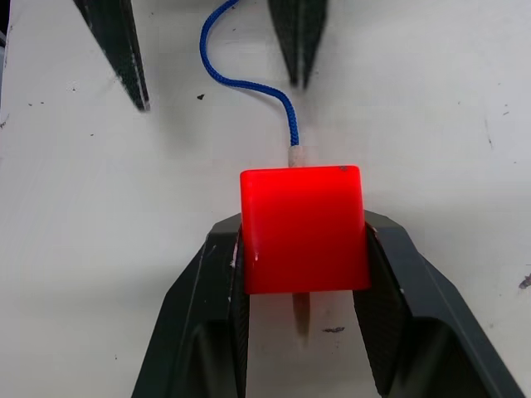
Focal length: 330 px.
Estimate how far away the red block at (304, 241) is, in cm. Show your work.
Real size ≈ 2.9 cm
Edges: (301, 167), (307, 291)
Apparent size = √((307 - 301)² + (291 - 167)²) = 124 px
Depth = focal length · real size / apparent size = 330 · 2.9 / 124 = 7.7 cm
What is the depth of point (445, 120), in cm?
10.8
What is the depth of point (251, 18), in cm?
12.2
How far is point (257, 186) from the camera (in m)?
0.079
